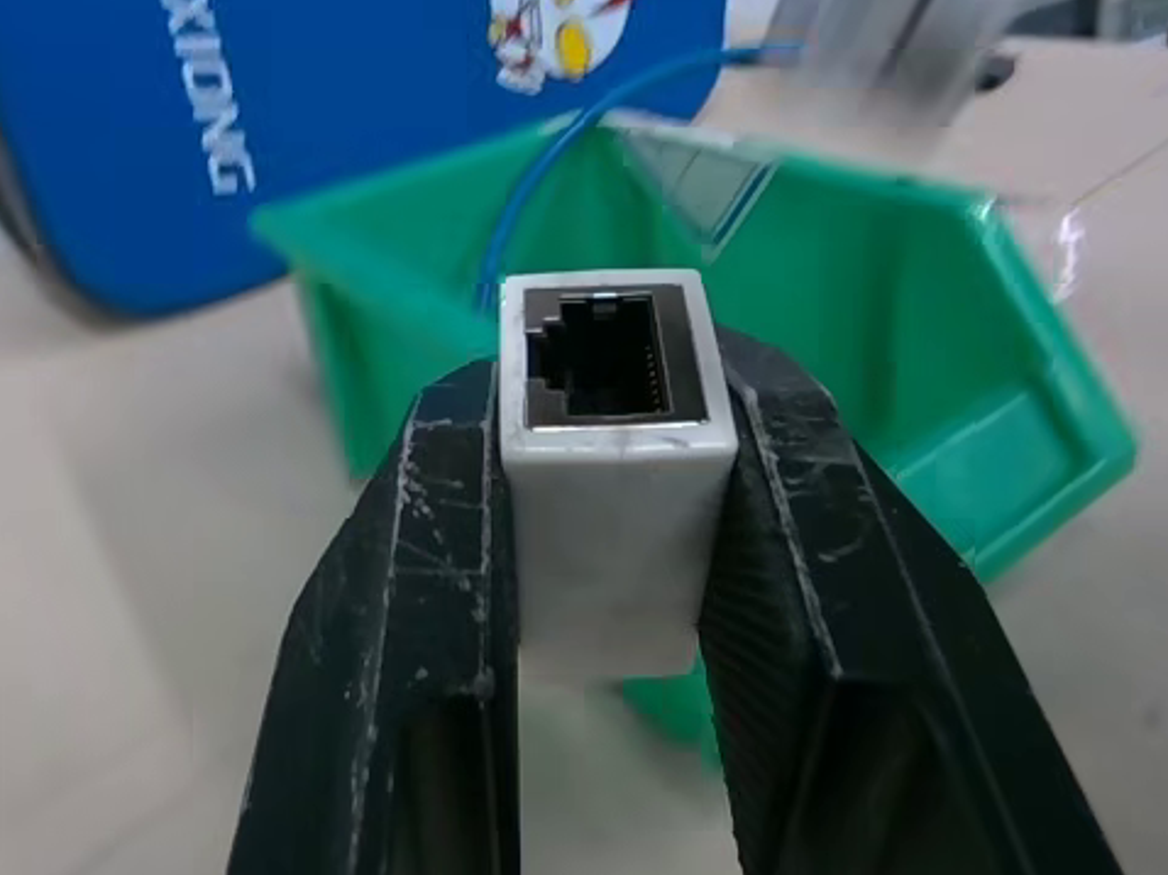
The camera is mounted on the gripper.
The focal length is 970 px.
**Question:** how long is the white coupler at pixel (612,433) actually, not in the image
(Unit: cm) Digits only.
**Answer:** 3.8

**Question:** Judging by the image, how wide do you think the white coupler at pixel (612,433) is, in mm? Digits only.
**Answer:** 17

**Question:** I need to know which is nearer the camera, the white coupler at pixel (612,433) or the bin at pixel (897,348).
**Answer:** white coupler

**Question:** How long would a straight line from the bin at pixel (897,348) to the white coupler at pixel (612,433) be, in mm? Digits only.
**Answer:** 158

